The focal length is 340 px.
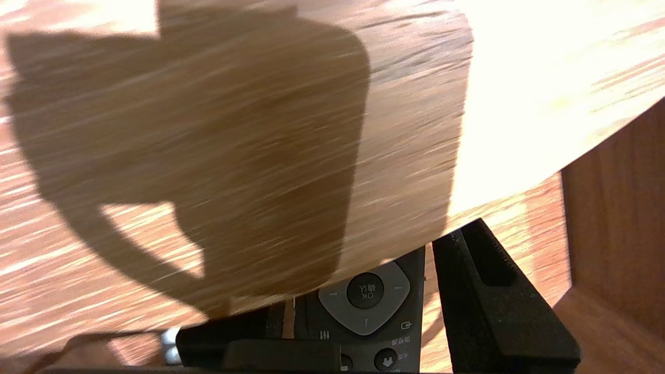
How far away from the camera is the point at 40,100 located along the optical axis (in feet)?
0.171

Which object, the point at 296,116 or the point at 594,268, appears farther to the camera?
the point at 594,268

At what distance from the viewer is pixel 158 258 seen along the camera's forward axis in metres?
0.067

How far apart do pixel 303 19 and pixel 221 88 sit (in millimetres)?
18

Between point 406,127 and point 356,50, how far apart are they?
18 mm

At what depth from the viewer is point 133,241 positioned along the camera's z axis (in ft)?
0.212

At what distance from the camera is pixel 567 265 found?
203 millimetres

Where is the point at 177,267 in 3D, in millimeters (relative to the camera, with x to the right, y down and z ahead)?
(-31, 16, 68)

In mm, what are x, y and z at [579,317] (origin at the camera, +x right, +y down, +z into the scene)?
(144, 77, 196)

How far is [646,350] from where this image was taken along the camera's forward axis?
0.544 ft

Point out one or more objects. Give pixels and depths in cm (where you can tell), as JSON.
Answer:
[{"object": "dark remote control", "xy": [363, 317]}, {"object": "round wooden tabletop", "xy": [260, 130], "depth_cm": 6.1}]

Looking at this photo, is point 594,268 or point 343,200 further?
point 594,268

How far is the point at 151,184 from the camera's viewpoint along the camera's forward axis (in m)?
0.061

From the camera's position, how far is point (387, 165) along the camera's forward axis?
68 mm

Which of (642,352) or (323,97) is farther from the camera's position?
(642,352)

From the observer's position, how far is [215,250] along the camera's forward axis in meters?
0.069

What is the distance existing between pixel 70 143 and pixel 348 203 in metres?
0.050
